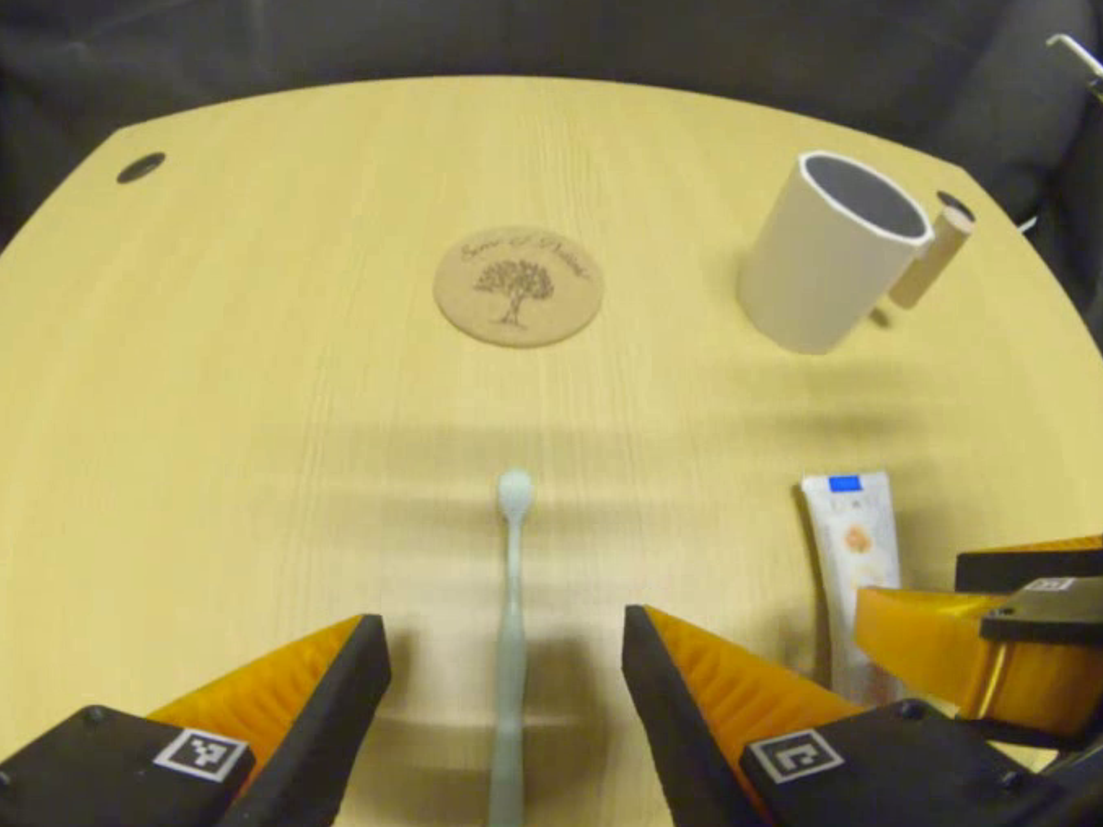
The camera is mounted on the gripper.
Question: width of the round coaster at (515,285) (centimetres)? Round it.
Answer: I'd estimate 9 cm.

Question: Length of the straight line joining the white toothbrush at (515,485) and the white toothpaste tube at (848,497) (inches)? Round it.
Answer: About 6 in apart.

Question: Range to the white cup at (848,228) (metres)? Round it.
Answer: Approximately 0.19 m.

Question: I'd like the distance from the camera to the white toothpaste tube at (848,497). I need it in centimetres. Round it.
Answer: That's 20 cm.

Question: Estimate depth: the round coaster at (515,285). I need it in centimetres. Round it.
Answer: 28 cm, roughly.

